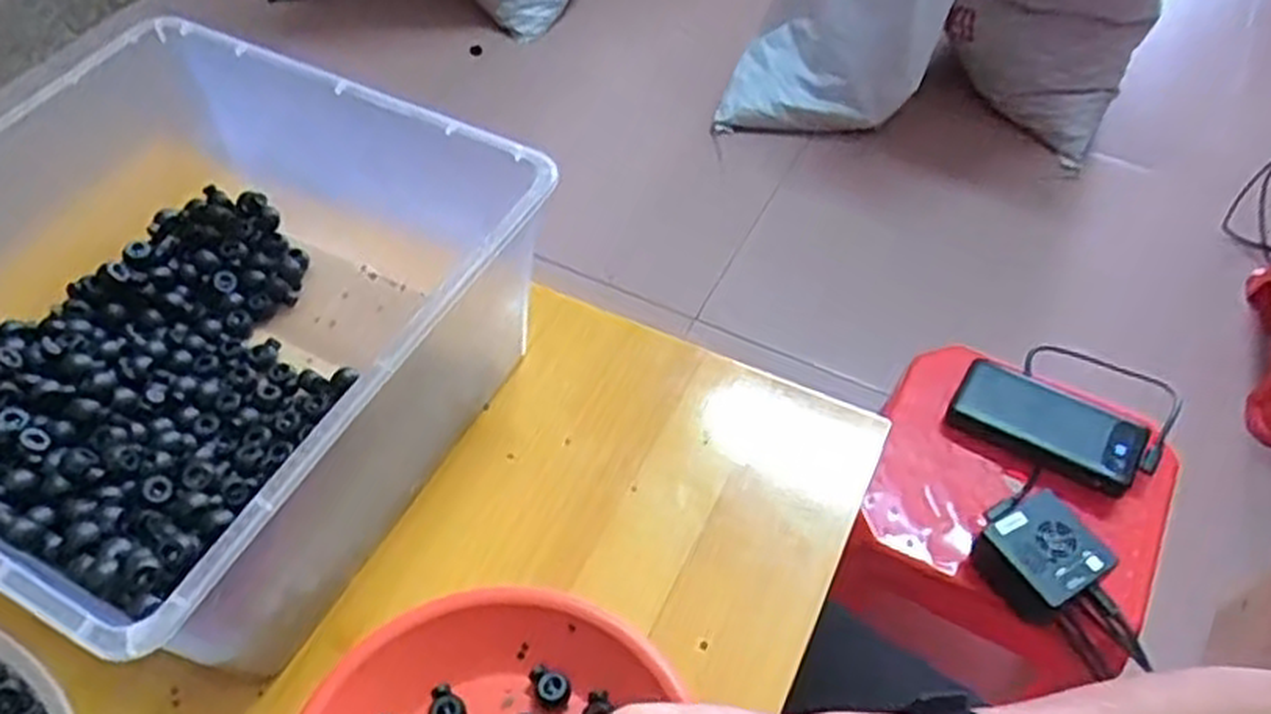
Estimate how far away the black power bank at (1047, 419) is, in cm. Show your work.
Endpoints: (956, 389), (1139, 466)
Actual span ≈ 17.8 cm
Apparent span = sqrt((1139 - 956)^2 + (466 - 389)^2) = 199 px
Focal length ≈ 890 px
Distance from the camera = focal length * actual span / apparent span = 890 * 17.8 / 199 = 79.6 cm
